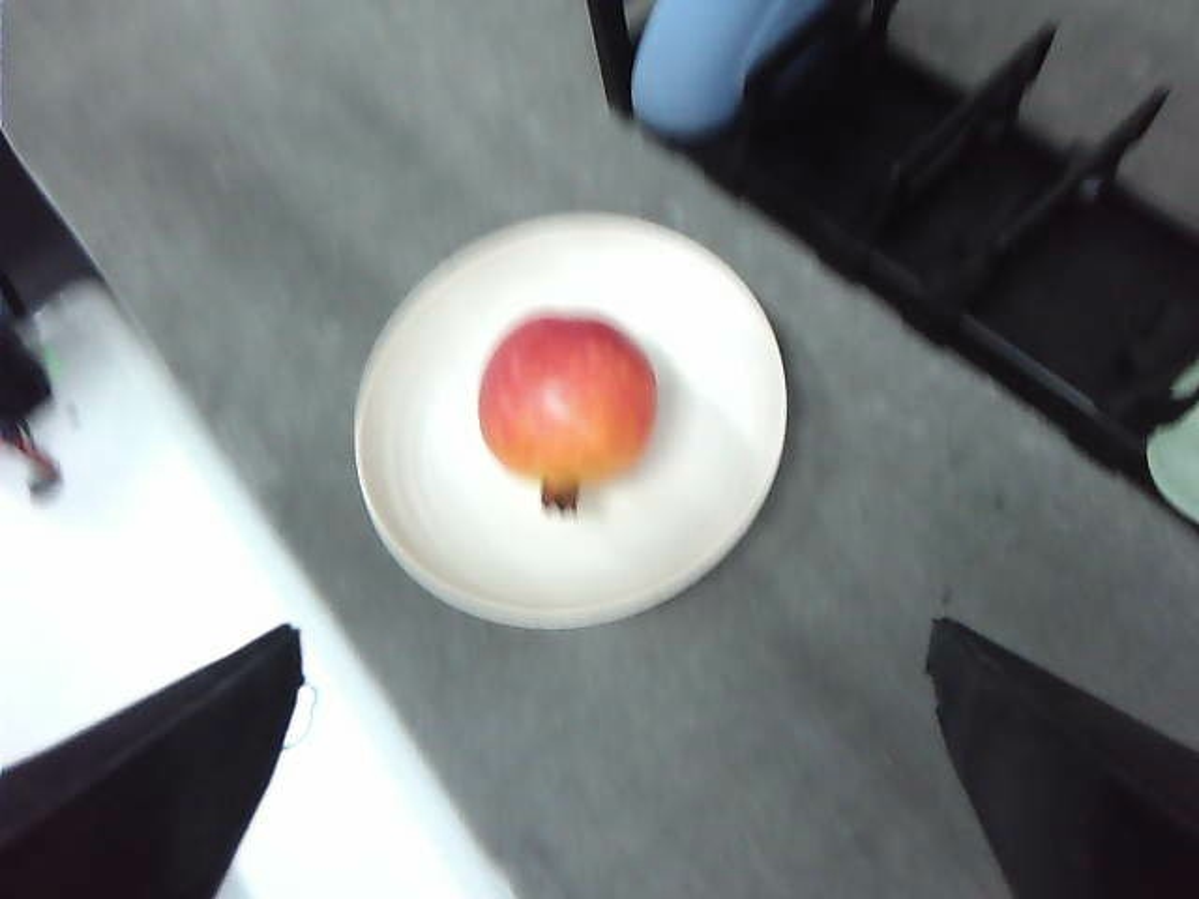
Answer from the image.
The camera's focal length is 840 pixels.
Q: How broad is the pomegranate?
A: 75 mm
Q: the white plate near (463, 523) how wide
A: 199 mm
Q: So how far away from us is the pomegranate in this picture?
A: 340 mm
